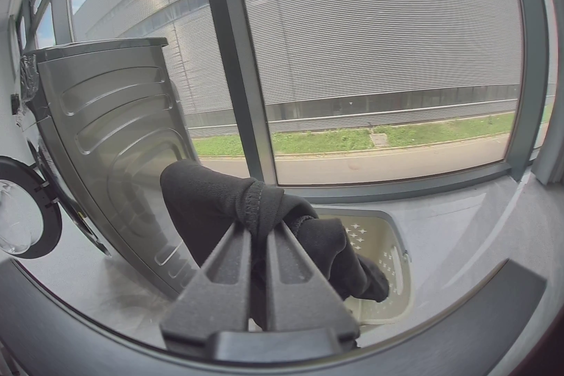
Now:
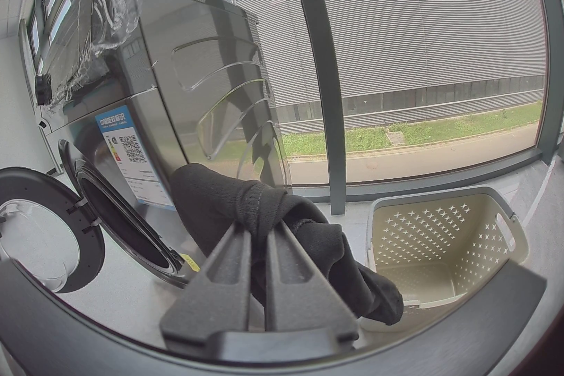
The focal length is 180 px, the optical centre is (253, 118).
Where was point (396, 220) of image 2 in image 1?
hidden
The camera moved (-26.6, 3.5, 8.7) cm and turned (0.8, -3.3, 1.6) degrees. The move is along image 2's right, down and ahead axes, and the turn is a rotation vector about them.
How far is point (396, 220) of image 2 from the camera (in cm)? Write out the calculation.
Match in image 1: hidden, so can't triangulate
Depth by eye ≈ 34.8 cm
